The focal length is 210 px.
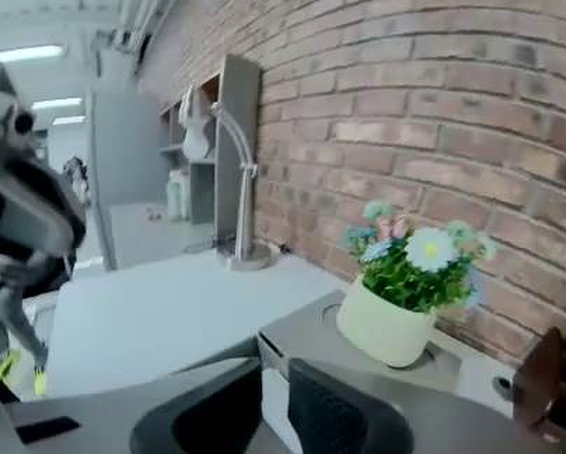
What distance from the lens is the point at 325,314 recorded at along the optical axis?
30.8 centimetres

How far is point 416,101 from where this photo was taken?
1.128 feet

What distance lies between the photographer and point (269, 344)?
0.822ft

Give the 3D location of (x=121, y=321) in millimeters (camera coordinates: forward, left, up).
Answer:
(295, 289, -161)

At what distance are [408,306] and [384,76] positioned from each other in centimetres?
44.0

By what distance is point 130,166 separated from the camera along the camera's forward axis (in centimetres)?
143.8

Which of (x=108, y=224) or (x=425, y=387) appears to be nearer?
(x=425, y=387)

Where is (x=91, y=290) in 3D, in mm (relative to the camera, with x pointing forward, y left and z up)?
(357, 428, -129)

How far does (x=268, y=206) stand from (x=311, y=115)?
0.310 metres

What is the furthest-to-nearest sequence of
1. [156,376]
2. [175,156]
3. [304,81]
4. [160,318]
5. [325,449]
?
1. [175,156]
2. [304,81]
3. [160,318]
4. [156,376]
5. [325,449]

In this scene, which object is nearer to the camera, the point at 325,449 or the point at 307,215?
the point at 325,449

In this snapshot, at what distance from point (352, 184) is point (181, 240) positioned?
593 millimetres

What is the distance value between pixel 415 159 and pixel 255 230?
0.560 m

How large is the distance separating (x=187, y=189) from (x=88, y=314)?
2.257 ft

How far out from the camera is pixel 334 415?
62 mm

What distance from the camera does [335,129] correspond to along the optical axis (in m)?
0.486

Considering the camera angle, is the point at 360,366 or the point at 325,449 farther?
the point at 360,366

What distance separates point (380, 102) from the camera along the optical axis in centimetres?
39.8

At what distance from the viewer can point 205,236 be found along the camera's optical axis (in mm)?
770

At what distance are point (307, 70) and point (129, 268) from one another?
2.286 ft

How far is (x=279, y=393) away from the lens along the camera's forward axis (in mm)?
197

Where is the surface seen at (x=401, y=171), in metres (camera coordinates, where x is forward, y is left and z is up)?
(0.389, -0.231, 0.113)

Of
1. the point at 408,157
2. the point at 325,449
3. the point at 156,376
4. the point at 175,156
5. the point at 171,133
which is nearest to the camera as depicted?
the point at 325,449
